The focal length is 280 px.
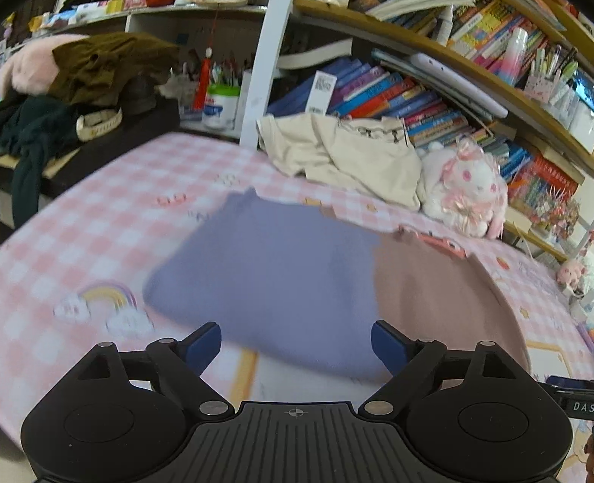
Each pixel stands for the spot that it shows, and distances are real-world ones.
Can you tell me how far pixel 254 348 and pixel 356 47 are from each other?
0.617 metres

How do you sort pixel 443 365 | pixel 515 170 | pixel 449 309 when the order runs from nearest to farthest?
pixel 443 365, pixel 449 309, pixel 515 170

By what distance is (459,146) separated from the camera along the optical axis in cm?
45.9

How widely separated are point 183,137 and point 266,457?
60.9 centimetres

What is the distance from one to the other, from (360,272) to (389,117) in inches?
15.87

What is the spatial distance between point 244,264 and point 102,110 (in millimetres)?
447

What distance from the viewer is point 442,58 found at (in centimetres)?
41.6

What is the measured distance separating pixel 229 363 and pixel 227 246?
130 millimetres

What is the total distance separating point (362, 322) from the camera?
0.257 m

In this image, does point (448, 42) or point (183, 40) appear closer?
point (448, 42)

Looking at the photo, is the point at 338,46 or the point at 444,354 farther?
the point at 338,46

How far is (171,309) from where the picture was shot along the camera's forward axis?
220mm

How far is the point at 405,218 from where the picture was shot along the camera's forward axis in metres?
0.478

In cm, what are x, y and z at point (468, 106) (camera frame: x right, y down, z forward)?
(35.0, -28.3, 45.5)

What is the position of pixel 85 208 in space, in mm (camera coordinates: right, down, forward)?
(-279, -48, 294)

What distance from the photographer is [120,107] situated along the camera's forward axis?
428 millimetres

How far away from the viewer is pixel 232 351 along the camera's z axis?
0.687ft

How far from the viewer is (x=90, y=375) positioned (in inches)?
2.60

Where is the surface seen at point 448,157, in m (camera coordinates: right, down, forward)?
(0.287, -0.163, 0.466)

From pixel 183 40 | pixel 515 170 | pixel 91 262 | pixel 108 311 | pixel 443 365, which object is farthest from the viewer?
pixel 183 40

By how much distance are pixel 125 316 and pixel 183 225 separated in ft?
0.459

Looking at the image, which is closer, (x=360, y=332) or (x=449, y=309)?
(x=360, y=332)

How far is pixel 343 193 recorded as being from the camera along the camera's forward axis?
0.485 m
